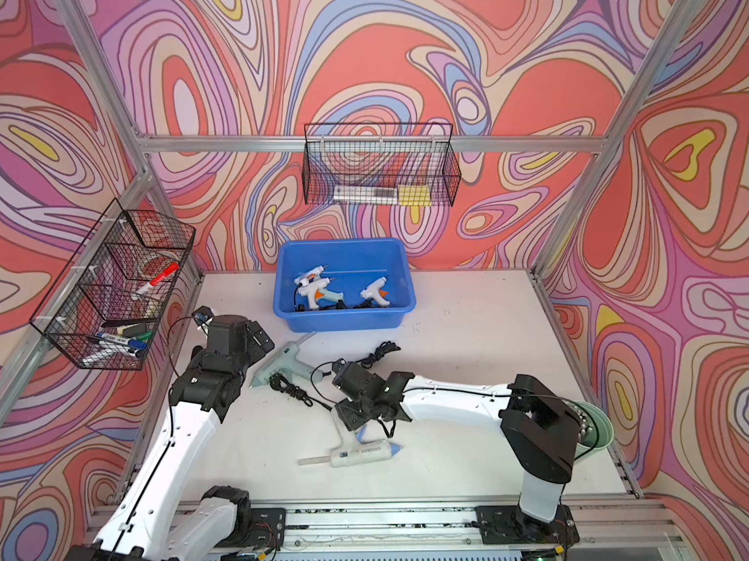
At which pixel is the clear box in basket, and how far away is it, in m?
(342, 195), 0.838 m
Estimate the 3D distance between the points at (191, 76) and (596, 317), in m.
1.185
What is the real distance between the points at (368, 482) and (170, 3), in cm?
108.8
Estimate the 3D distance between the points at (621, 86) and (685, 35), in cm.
12.2
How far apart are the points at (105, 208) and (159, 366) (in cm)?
47.2
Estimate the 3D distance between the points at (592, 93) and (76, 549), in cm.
123.2
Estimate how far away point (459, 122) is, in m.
0.905
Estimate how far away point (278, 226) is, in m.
1.134
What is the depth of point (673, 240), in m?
0.743
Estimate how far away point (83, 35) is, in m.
0.718
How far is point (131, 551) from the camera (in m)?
0.382
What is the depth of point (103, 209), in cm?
76.6
